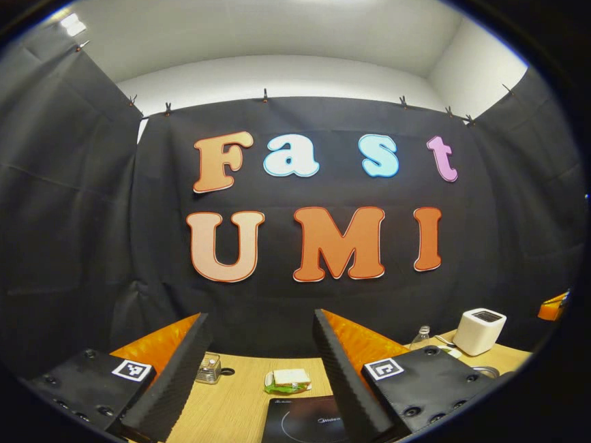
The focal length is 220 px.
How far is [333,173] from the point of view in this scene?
2.973 feet

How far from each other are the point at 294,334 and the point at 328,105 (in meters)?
1.270

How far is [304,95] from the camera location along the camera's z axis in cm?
108.7

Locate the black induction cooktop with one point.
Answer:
[308, 429]

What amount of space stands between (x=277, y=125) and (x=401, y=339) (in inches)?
50.00

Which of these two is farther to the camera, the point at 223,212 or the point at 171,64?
the point at 171,64

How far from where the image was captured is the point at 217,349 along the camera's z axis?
757 mm

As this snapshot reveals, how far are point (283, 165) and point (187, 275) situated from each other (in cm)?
68.1

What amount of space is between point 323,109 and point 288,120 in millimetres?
214

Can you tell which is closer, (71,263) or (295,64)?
(71,263)

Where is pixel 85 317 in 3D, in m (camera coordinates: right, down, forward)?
(-0.639, 0.370, 0.375)

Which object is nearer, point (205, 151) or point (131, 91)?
point (205, 151)

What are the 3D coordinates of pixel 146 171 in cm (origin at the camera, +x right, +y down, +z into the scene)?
(-71.7, -28.2, 85.9)

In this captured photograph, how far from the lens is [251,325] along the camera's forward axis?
0.773 metres

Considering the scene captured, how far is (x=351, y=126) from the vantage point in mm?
986

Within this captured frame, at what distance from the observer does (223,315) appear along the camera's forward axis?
780 mm

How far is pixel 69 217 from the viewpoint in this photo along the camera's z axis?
40.0cm

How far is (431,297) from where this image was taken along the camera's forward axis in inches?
29.86
